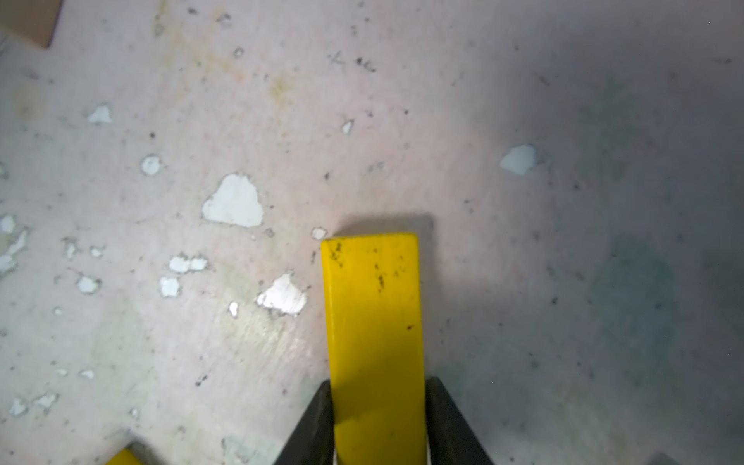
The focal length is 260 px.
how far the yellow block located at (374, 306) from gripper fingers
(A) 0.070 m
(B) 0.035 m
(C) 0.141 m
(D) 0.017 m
(B)
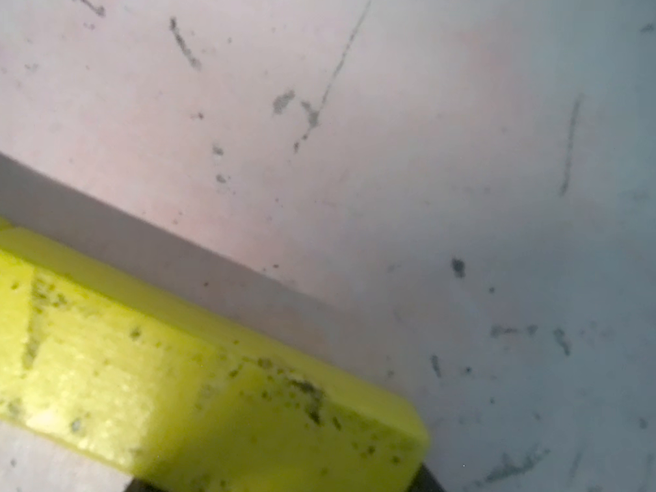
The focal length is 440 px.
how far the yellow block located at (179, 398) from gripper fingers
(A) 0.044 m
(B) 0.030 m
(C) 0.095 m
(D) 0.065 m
(B)
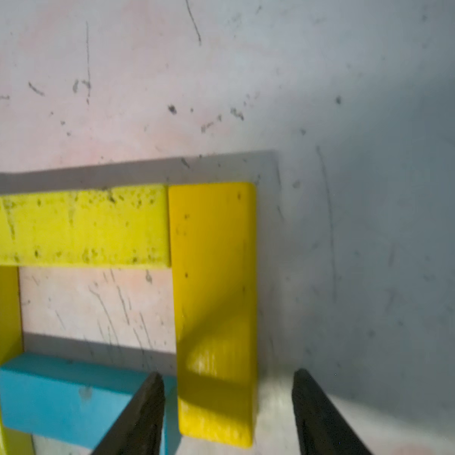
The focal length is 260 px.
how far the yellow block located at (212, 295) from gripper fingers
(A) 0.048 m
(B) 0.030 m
(B)
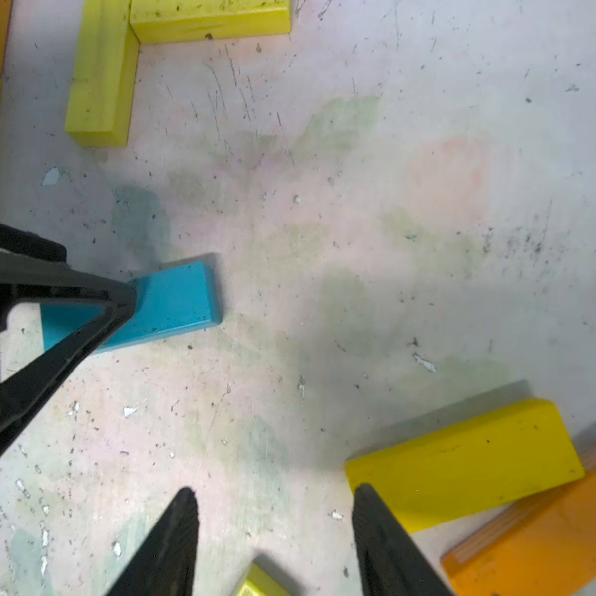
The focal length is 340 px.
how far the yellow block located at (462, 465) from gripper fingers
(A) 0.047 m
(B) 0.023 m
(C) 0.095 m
(C)
